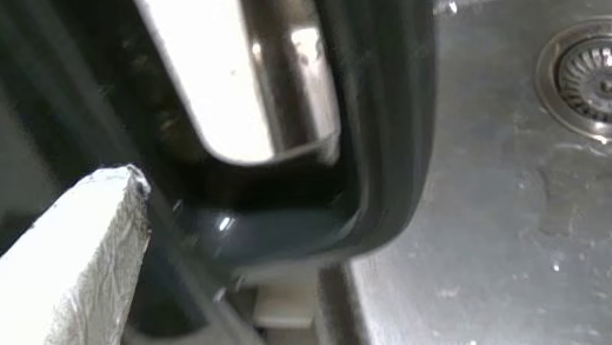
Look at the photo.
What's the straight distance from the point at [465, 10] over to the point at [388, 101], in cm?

50.3

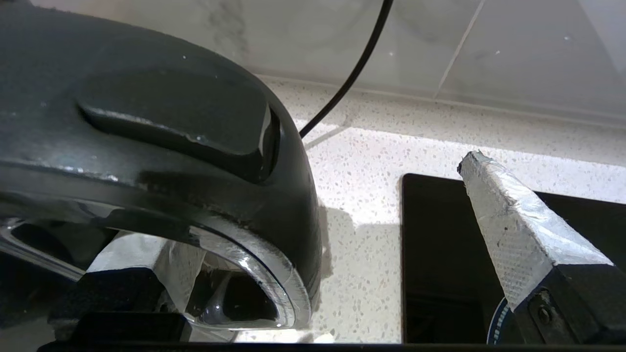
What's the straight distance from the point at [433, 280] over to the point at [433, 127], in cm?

15.6

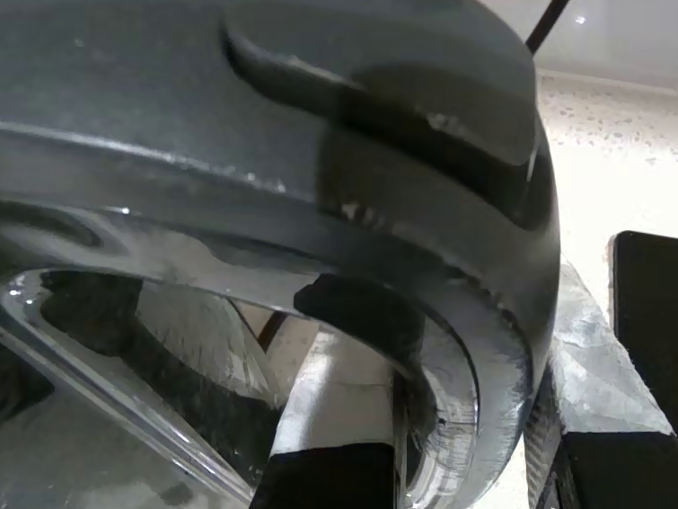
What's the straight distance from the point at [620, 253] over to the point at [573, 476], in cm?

25.7

